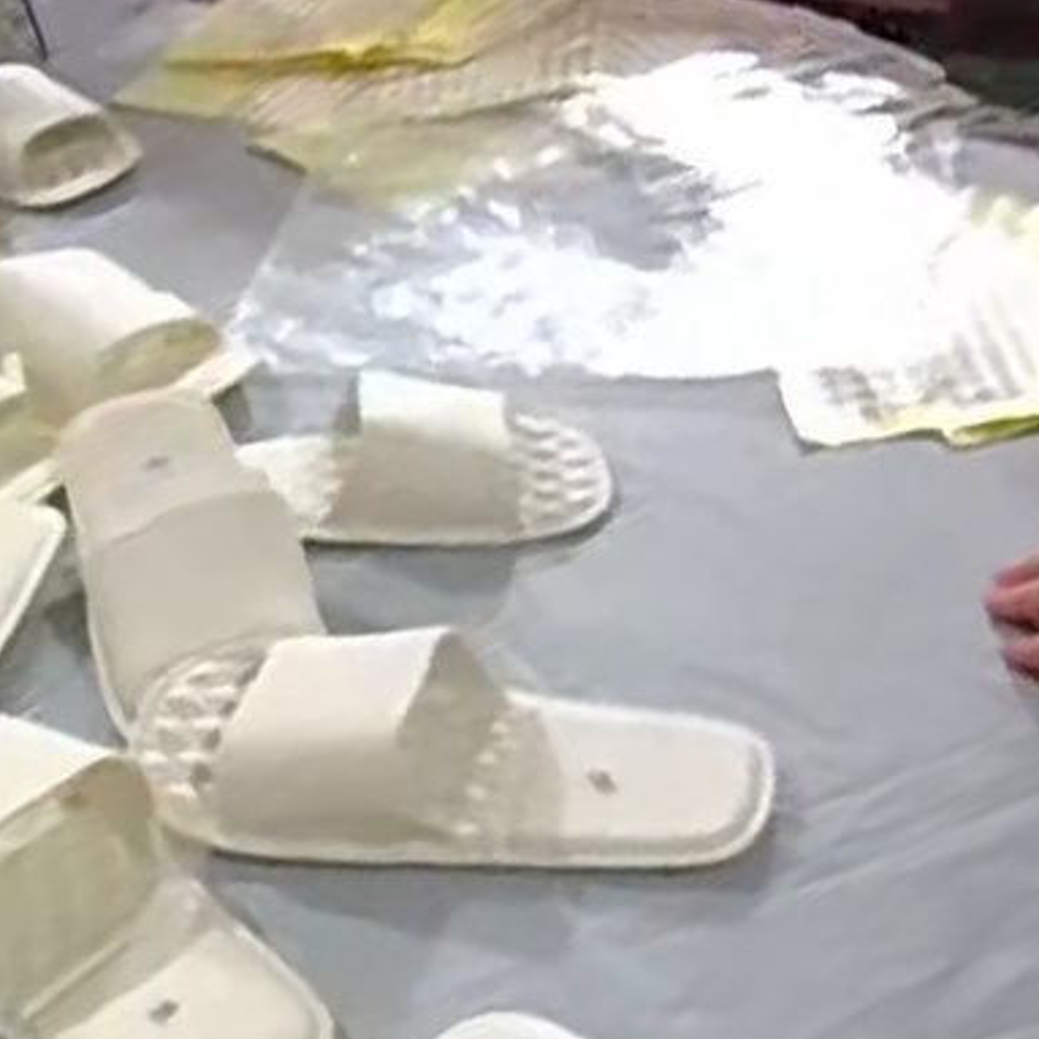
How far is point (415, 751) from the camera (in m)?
0.673
